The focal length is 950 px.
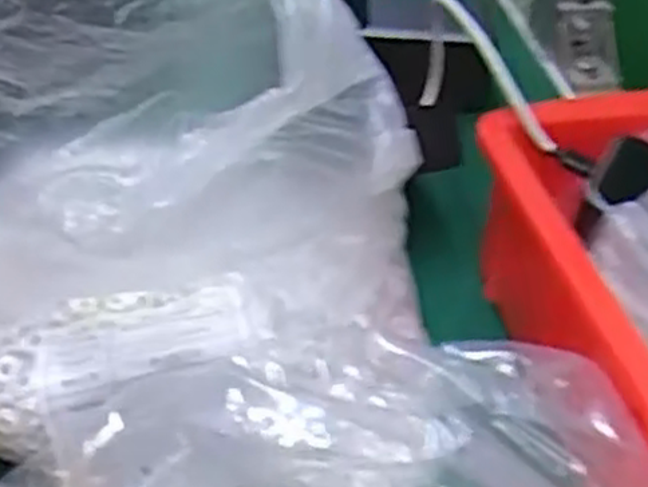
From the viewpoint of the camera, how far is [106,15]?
1.167ft

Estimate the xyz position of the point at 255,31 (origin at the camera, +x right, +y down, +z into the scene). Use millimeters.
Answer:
(-29, -89, 396)

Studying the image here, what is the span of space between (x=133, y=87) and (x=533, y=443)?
22.9 cm

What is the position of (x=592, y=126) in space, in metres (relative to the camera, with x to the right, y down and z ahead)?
(0.117, -0.051, 0.408)

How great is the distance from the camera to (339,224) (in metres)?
0.362

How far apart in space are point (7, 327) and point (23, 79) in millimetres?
96

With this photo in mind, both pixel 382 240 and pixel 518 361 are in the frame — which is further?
pixel 382 240

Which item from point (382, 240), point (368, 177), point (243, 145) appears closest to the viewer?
point (243, 145)

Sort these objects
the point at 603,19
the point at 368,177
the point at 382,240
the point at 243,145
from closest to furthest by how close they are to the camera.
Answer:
the point at 243,145, the point at 368,177, the point at 382,240, the point at 603,19

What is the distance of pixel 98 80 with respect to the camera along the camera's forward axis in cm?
39.3

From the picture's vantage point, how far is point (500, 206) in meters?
0.437

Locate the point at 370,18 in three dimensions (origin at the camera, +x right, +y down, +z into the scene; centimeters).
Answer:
(2.6, -12.9, 53.3)

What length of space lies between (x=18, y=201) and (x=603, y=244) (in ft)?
0.699

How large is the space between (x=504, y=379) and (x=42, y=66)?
8.22 inches

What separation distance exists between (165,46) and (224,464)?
169 millimetres

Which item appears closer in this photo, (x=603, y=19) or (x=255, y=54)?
(x=255, y=54)

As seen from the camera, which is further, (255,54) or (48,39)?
(255,54)

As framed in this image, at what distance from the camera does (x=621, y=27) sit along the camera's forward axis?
2.053ft

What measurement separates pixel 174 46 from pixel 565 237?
0.582 ft

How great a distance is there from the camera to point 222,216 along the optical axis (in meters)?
0.312

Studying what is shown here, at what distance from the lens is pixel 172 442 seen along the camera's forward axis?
342 mm

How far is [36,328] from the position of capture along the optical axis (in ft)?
1.181

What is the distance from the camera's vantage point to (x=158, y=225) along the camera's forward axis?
29.3 centimetres
